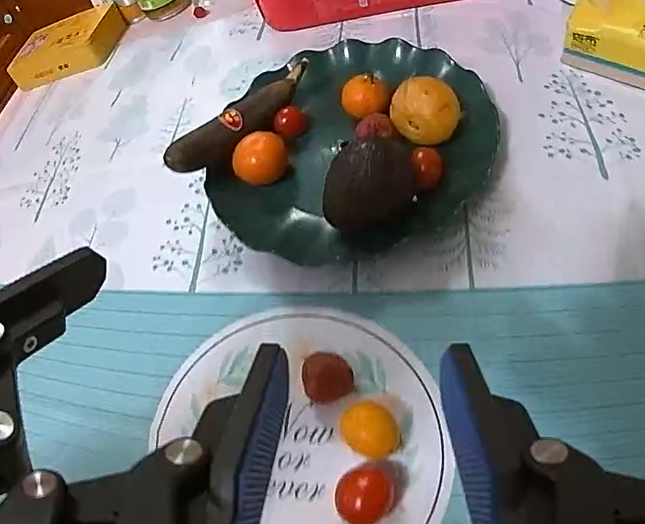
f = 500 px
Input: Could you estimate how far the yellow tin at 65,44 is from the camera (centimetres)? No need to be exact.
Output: 58 centimetres.
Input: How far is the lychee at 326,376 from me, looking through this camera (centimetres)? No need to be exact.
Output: 29 centimetres.
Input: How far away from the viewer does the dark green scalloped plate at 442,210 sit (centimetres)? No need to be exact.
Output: 33 centimetres.
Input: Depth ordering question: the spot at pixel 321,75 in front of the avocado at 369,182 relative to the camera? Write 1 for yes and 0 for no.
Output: 0
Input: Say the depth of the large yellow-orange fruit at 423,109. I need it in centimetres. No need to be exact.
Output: 35 centimetres.
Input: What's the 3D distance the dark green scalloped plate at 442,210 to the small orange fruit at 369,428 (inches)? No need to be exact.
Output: 6 inches.
